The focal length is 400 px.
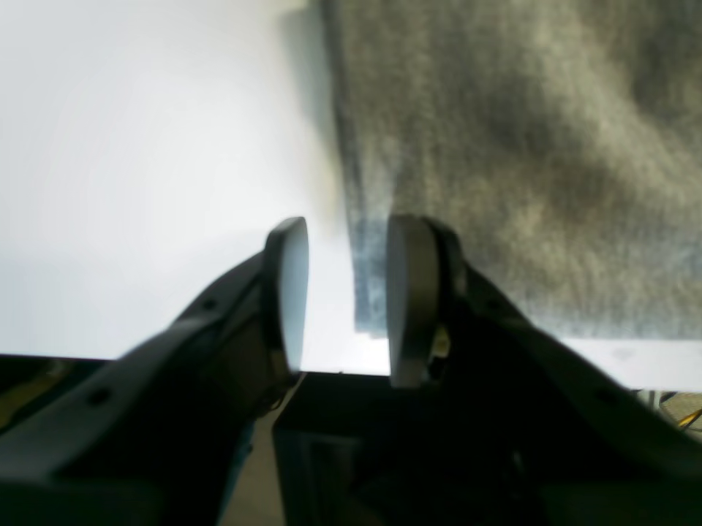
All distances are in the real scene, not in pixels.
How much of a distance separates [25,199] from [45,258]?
0.094 ft

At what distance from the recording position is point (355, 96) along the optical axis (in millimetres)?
122

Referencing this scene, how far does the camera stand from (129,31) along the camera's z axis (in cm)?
13.8

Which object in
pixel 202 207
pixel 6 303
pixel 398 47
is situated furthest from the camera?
pixel 6 303

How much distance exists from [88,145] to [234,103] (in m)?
0.071

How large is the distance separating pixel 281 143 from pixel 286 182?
0.013 m

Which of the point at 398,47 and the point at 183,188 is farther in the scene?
the point at 183,188

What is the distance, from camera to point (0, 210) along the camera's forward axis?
19.2 centimetres

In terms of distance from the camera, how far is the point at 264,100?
13.1 centimetres

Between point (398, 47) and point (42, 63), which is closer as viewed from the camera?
point (398, 47)

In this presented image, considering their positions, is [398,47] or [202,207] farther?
[202,207]

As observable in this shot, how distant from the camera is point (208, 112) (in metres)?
0.139

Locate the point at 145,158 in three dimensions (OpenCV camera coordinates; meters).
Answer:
(-0.079, -0.040, 0.154)

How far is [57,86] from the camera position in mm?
156

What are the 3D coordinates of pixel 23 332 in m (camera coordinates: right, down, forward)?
(-0.180, 0.038, 0.219)

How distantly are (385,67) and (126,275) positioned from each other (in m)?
0.140

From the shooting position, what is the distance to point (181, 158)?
148mm

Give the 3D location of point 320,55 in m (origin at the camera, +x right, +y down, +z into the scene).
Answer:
(-0.009, -0.063, 0.121)

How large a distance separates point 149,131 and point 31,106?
60 millimetres

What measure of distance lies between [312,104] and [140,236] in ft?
0.311

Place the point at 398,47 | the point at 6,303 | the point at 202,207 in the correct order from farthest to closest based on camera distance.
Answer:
the point at 6,303
the point at 202,207
the point at 398,47

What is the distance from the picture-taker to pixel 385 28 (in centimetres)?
11.4

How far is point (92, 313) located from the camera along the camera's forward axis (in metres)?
0.193
